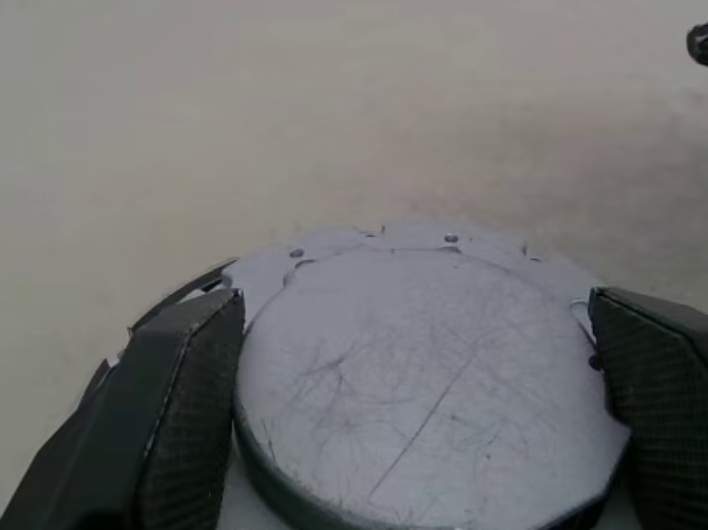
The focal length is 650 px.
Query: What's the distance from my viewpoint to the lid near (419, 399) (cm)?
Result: It's roughly 9.5 cm from the lens.
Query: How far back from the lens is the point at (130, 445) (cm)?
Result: Roughly 6.3 cm.
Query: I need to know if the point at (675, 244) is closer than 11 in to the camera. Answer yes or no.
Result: yes
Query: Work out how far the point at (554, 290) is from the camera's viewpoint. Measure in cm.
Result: Estimated at 11.5 cm.
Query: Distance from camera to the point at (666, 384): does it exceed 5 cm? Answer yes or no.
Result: yes
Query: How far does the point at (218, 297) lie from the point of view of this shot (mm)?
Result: 100 mm or so.
